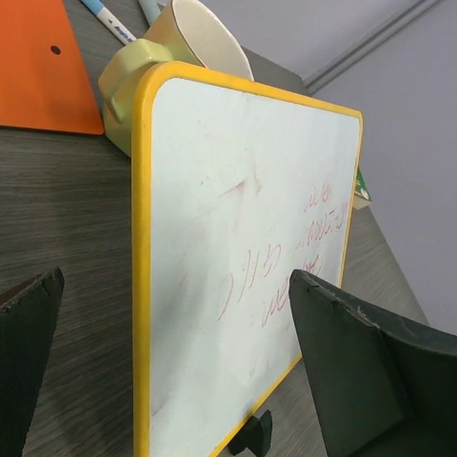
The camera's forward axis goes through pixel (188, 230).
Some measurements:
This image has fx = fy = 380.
Input: Compute the offset of the cream mug from the fingertips (where they meet when closed) in the camera frame, x forward, y right, z up, in cm.
Output: [12.2, 0.4, 17.3]
